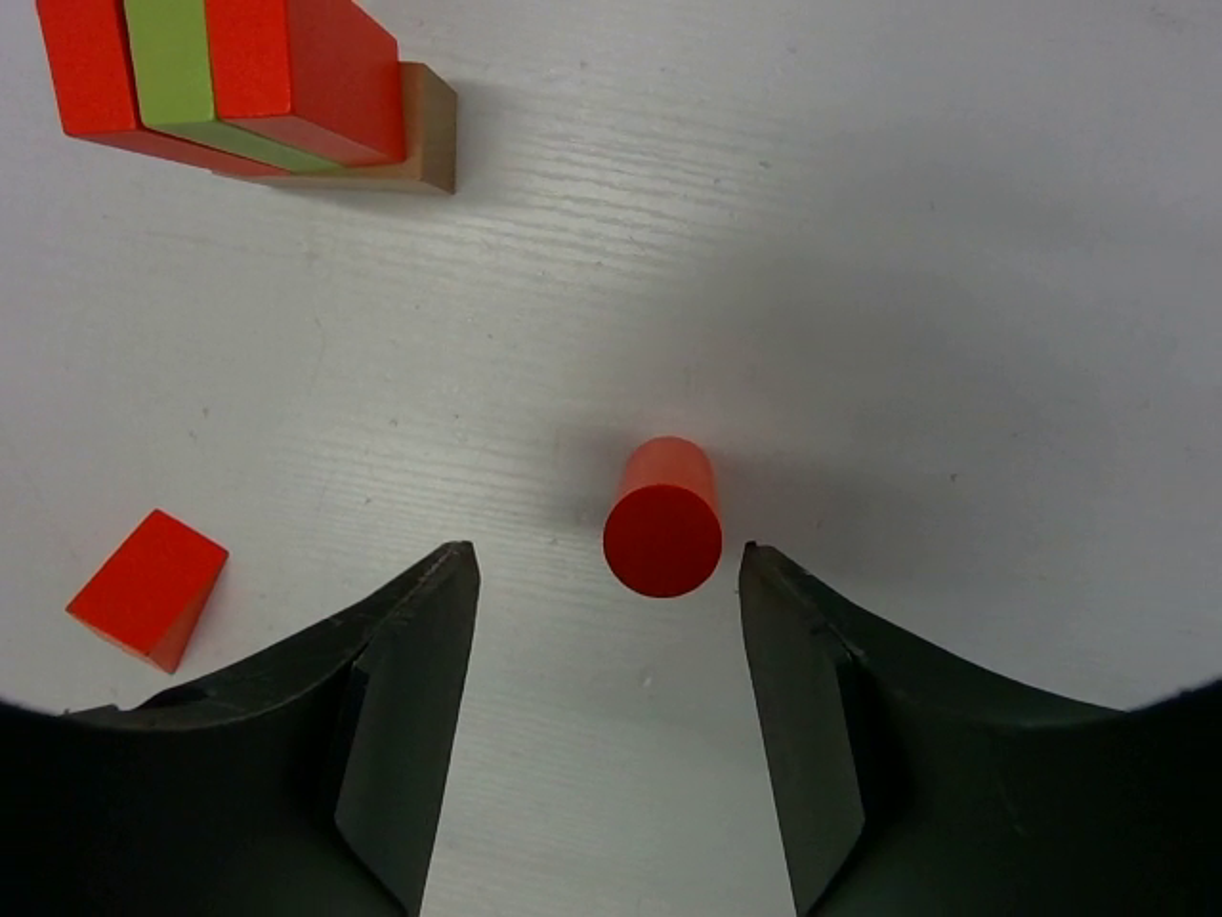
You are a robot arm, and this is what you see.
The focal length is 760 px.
[request] Suppose a lens blur is added that grows stronger with distance from the camera. Which of the small red wooden block at pixel (146, 597) or the green strip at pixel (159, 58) would be more blurred?
[reply] the small red wooden block
[request] In which direction, right or left, would the green strip travel across the frame if it were brought toward the middle?
[reply] right
[request] If every pixel's x is replaced by image width minus x, does the green strip then sit to the left or right of the red cylinder at pixel (663, 526)?
[reply] right
[request] If a second camera were placed far out along the first camera's view direction, facing back at it, which object would it see as more distant, the small red wooden block at pixel (146, 597) or the green strip?
[reply] the green strip
[request] Should I tell a person facing the camera to turn to their left from the red cylinder at pixel (663, 526) to find the small red wooden block at pixel (146, 597)?
[reply] no
